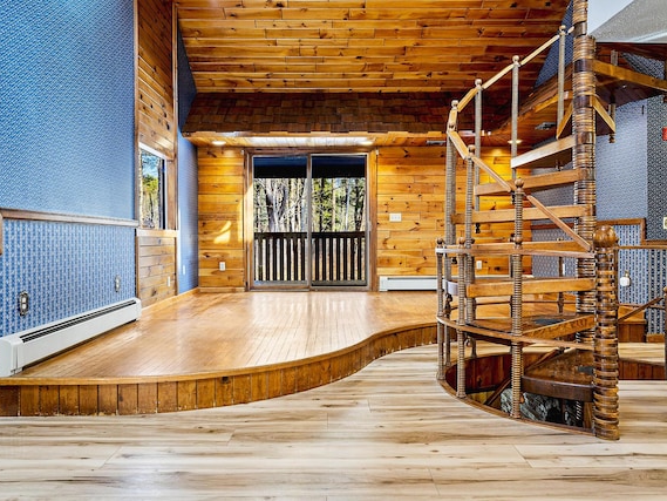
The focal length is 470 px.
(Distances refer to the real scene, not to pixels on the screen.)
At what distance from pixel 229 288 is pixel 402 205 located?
2.72 meters

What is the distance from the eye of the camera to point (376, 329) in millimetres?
3743

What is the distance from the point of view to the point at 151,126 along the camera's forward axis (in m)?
4.78

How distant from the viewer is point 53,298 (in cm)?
295

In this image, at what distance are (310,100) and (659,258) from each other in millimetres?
4353

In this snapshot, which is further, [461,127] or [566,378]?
[461,127]

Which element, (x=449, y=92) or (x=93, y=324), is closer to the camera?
(x=93, y=324)

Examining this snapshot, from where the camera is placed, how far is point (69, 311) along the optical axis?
3164 millimetres

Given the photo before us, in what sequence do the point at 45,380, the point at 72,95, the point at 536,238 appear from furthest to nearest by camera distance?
the point at 536,238 → the point at 72,95 → the point at 45,380

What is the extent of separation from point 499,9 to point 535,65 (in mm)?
967

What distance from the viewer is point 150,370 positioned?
2554 mm

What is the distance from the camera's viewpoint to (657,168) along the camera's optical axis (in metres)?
4.26

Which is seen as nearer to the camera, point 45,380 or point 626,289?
point 45,380

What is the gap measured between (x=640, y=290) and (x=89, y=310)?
4769 millimetres

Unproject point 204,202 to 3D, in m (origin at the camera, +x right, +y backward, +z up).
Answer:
(-1.82, -6.66, 0.68)

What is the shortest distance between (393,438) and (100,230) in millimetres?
2736

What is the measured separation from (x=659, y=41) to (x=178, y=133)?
15.7 feet

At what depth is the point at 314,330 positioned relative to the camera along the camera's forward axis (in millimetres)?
3708

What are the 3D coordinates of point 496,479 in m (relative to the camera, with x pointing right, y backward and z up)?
(0.60, -1.73, -0.84)

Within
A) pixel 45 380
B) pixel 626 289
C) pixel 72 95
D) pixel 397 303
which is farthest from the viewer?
pixel 397 303

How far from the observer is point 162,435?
213cm

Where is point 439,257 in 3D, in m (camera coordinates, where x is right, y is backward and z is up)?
(0.69, -3.10, -0.05)

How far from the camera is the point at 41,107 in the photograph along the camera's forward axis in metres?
2.82
